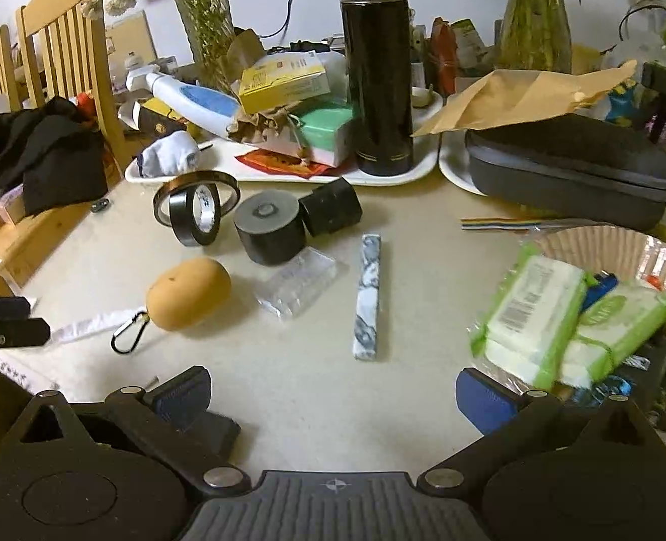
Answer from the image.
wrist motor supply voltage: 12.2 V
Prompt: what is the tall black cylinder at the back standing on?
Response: a white tray

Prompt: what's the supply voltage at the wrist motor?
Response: 12.2 V

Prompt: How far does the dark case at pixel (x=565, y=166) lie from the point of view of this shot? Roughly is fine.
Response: 10 inches

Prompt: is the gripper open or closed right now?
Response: open

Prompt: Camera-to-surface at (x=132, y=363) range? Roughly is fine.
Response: 11 inches

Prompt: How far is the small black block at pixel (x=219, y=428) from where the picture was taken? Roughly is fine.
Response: 8 inches

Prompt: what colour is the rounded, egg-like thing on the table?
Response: orange-brown

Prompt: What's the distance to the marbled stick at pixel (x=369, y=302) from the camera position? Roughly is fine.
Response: 11 inches

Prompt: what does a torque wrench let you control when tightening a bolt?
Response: how much torque is applied

